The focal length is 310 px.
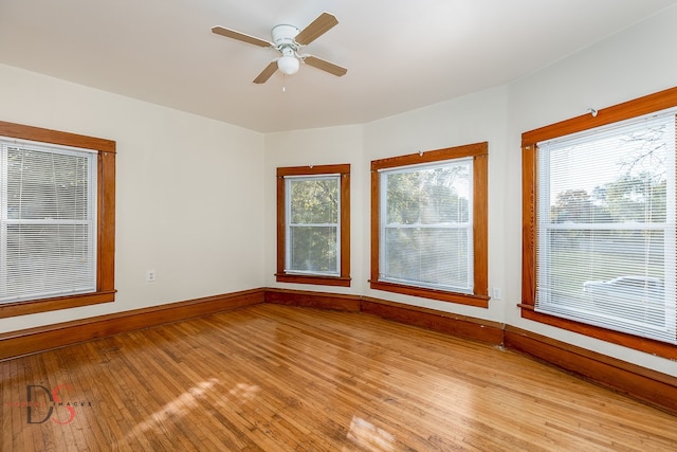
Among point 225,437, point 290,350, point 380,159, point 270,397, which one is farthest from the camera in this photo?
point 380,159

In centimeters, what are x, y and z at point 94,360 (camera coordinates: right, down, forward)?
(-222, 122, 278)

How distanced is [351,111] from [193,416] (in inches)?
139

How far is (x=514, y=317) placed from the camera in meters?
3.07

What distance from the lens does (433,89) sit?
3299 millimetres

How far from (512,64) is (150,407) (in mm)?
3993

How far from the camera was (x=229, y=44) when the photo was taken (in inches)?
96.9

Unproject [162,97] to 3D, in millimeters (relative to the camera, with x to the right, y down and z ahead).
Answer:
(-2053, -1492, 3559)

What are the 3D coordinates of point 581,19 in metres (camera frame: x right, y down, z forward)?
(1.73, -1.47, 2.17)

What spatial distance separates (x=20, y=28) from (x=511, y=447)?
4.35 meters

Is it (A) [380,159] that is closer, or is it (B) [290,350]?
(B) [290,350]

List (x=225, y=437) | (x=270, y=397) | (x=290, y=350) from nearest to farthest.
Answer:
(x=225, y=437) < (x=270, y=397) < (x=290, y=350)

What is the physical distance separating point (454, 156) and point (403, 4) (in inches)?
73.9

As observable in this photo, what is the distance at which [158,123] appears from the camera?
3.80 metres

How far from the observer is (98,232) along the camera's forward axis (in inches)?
131

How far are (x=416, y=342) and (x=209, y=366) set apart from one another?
2.05 meters

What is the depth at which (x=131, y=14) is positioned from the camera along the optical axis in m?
2.11

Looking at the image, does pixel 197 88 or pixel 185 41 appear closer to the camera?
pixel 185 41

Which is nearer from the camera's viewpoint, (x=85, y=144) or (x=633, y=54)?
(x=633, y=54)

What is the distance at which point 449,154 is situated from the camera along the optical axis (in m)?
3.56

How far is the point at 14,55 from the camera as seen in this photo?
8.73 ft

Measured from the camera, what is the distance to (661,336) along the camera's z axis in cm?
209

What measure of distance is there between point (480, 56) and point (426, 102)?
3.39ft
